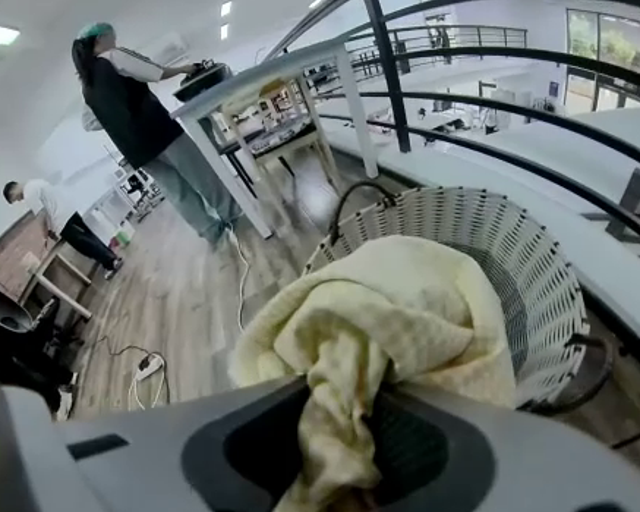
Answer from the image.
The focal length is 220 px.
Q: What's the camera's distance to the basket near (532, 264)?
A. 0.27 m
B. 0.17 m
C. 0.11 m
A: A. 0.27 m
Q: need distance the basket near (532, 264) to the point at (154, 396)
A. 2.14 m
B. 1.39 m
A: B. 1.39 m
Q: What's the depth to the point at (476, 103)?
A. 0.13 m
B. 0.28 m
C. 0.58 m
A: C. 0.58 m
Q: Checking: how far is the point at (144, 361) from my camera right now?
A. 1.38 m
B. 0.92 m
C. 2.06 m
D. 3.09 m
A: B. 0.92 m
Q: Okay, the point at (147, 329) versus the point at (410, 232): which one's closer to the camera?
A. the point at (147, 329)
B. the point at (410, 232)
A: B. the point at (410, 232)
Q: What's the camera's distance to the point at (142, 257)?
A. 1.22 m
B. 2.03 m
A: B. 2.03 m
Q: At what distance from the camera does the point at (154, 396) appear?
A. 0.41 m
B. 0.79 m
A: B. 0.79 m
